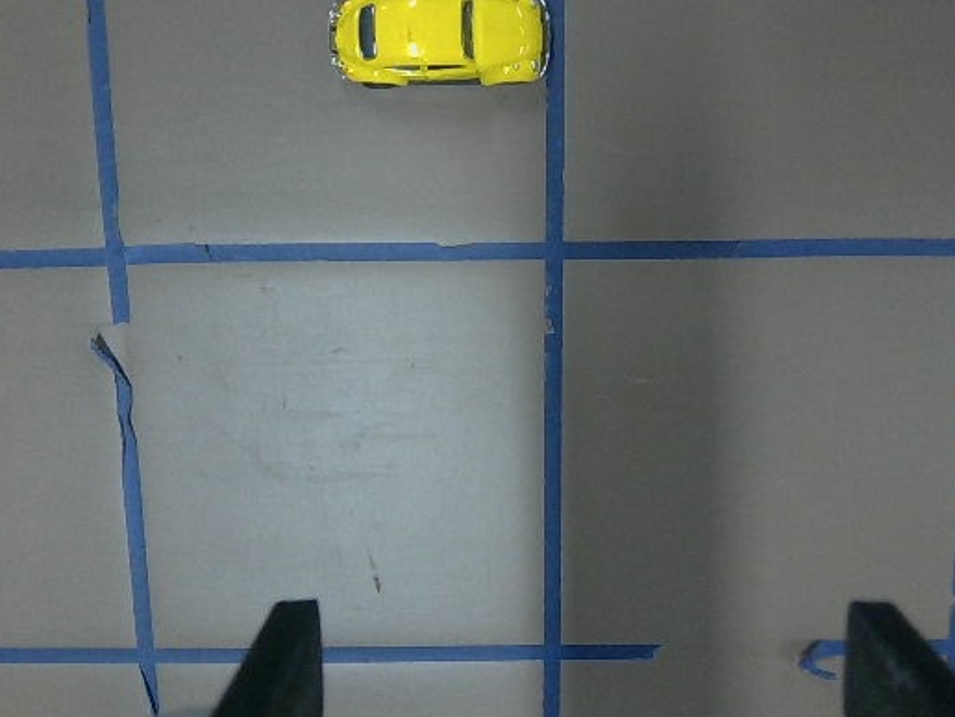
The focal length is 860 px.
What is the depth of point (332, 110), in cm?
46.1
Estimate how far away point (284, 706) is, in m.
0.12
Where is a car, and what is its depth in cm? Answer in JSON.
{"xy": [391, 37], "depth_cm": 43.0}
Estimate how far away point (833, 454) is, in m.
0.49
